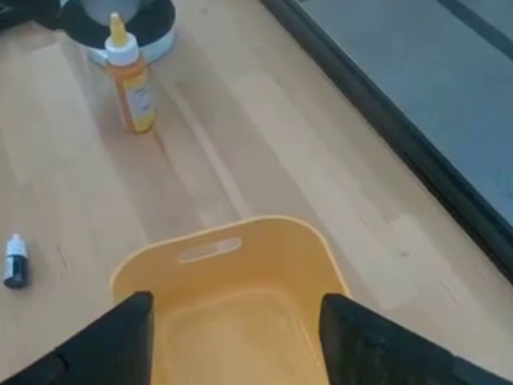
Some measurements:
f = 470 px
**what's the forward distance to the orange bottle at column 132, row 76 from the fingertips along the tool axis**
Approx. 34.1 centimetres.

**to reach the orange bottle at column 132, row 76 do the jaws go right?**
no

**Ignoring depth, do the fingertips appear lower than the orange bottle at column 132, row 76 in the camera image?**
Yes.

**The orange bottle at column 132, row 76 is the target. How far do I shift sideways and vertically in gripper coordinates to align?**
Left by 6.4 centimetres, up by 4.7 centimetres.

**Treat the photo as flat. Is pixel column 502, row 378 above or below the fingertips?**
Below.

